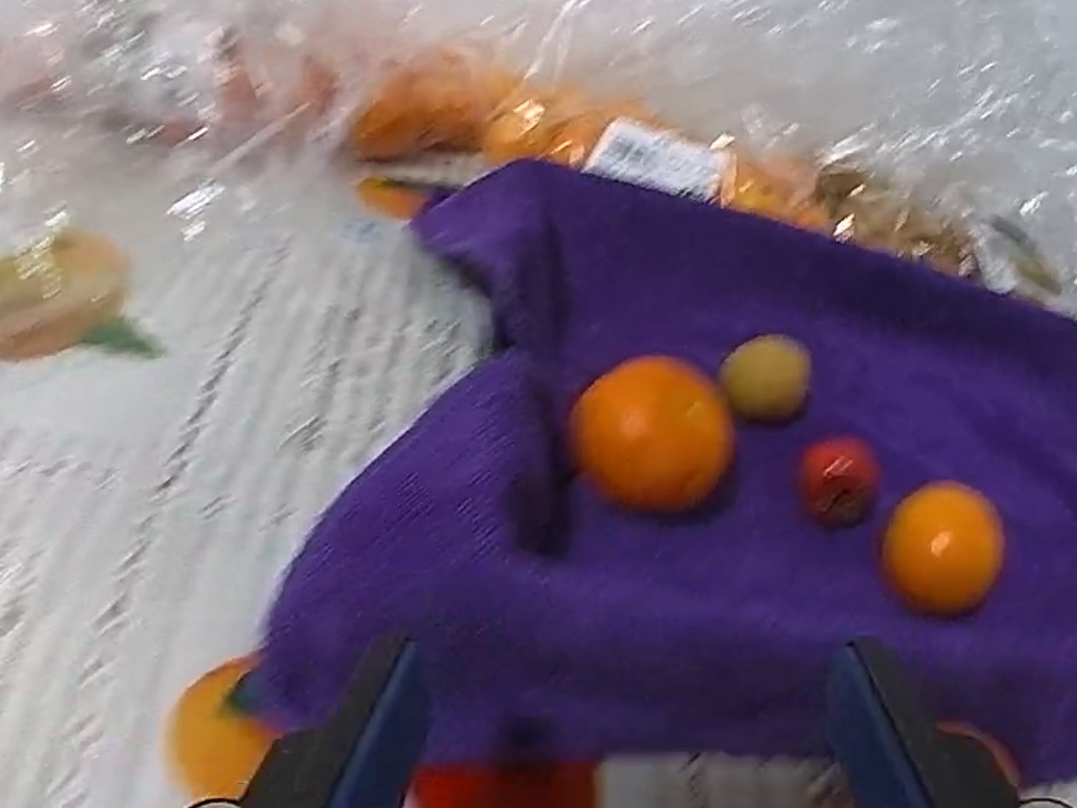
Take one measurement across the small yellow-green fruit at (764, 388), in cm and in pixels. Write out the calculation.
Physical size ≈ 2.6 cm
Opposite edges: (764, 335), (764, 421)
Apparent size = 421 - 335 = 86 px
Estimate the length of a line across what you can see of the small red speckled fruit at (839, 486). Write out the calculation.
Physical size ≈ 2.5 cm
Opposite edges: (839, 437), (839, 527)
Apparent size = 527 - 437 = 90 px
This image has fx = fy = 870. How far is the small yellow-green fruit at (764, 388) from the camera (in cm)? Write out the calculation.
Depth = focal length · physical size / apparent size = 870 · 2.6 / 86 = 26.3 cm
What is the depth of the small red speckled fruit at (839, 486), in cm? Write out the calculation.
Depth = focal length · physical size / apparent size = 870 · 2.5 / 90 = 24.2 cm
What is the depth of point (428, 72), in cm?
38.2
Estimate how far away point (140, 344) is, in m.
0.220
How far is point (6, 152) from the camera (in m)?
0.205
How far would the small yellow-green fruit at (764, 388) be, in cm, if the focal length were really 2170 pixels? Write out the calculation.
Depth = focal length · physical size / apparent size = 2170 · 2.6 / 86 = 65.6 cm
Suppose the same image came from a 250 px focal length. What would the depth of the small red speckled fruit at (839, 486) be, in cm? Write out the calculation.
Depth = focal length · physical size / apparent size = 250 · 2.5 / 90 = 6.9 cm
